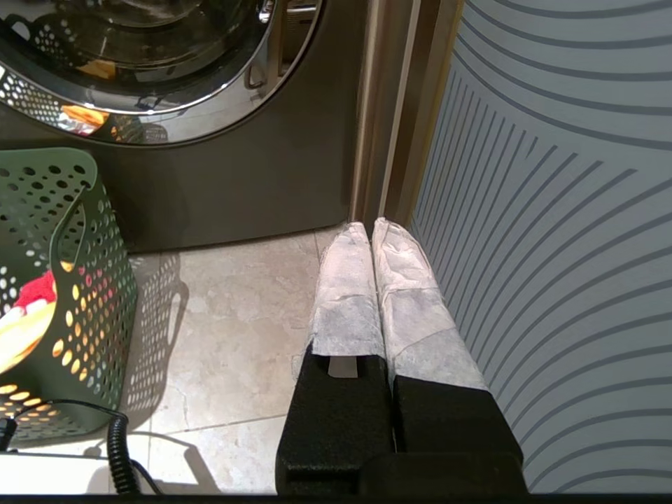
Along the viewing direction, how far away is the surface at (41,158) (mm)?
Approx. 717 millimetres
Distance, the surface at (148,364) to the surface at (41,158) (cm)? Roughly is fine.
Approx. 39 centimetres
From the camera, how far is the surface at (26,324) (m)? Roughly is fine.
Approx. 0.68 metres
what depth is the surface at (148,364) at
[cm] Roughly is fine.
Approx. 82 centimetres
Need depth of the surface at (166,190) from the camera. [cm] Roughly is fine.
Approx. 83 centimetres
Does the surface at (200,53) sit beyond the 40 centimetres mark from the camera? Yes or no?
Yes
